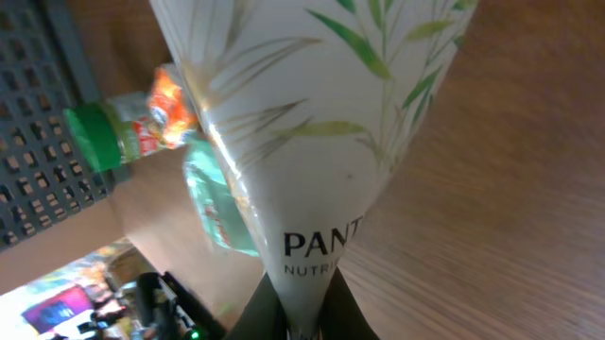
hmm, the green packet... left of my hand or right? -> left
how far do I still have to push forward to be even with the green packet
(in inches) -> 5.2 inches
